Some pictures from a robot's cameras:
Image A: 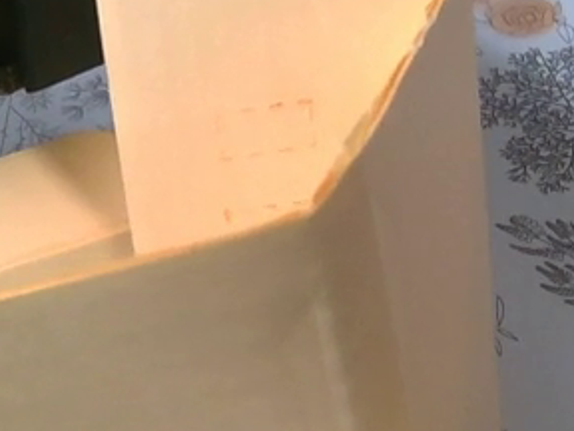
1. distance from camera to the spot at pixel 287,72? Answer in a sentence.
The spot at pixel 287,72 has a depth from the camera of 0.088 meters.
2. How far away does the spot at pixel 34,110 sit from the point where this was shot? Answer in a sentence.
The z-distance from the camera to the spot at pixel 34,110 is 0.390 meters.
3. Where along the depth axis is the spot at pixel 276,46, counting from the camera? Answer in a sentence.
Looking through the camera, the spot at pixel 276,46 is about 0.087 meters away.
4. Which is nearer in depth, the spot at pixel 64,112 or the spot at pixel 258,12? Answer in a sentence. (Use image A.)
Of the spot at pixel 64,112 and the spot at pixel 258,12, the one in front from the camera's view is the spot at pixel 258,12.
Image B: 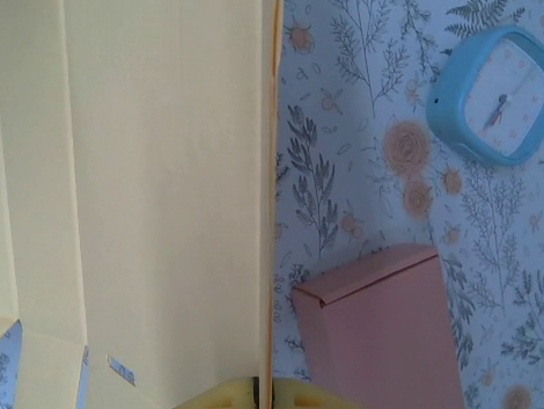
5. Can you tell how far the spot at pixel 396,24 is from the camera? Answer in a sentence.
From where the picture was taken, the spot at pixel 396,24 is about 0.352 meters away.
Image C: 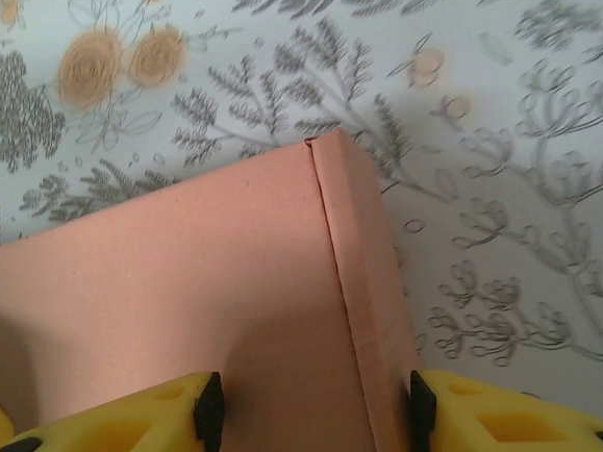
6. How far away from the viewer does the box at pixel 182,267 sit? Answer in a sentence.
Measured from the camera, the box at pixel 182,267 is 0.098 meters away.
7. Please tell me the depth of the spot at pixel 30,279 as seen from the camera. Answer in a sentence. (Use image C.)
The distance between the lens and the spot at pixel 30,279 is 0.117 meters.
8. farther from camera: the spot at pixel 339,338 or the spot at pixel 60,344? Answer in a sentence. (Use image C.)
Seen from the camera, of the spot at pixel 339,338 and the spot at pixel 60,344 the further one is the spot at pixel 60,344.
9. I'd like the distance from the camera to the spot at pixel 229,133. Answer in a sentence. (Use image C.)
Along the camera's viewing axis, the spot at pixel 229,133 is 0.166 meters out.
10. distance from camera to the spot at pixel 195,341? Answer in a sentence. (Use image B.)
The camera is separated from the spot at pixel 195,341 by 0.117 meters.
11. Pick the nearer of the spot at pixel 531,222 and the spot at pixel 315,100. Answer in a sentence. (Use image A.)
Out of the spot at pixel 531,222 and the spot at pixel 315,100, closest to the camera is the spot at pixel 315,100.
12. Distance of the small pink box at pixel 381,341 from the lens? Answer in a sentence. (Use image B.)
Measured from the camera, the small pink box at pixel 381,341 is 0.312 meters away.
